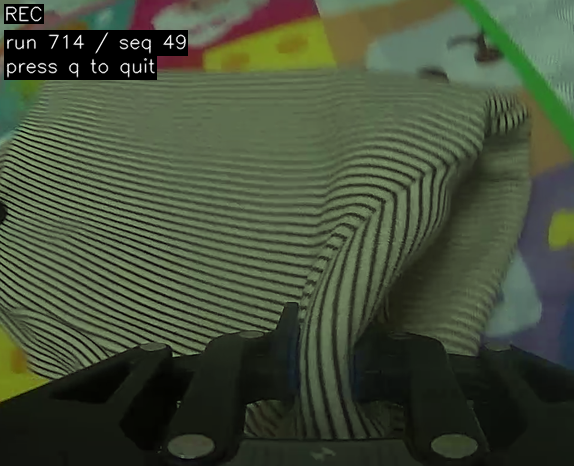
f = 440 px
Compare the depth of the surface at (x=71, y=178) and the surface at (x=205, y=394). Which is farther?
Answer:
surface at (x=71, y=178)
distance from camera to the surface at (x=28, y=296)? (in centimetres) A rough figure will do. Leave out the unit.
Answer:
18
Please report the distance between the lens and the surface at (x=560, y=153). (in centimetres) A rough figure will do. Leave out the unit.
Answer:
17
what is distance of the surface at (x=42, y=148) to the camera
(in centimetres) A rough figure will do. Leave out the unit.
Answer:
21
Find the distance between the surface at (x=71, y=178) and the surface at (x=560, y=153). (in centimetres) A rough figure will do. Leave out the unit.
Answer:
24
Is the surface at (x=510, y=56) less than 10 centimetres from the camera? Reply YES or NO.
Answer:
NO
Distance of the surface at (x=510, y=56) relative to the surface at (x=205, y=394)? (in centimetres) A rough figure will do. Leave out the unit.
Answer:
24
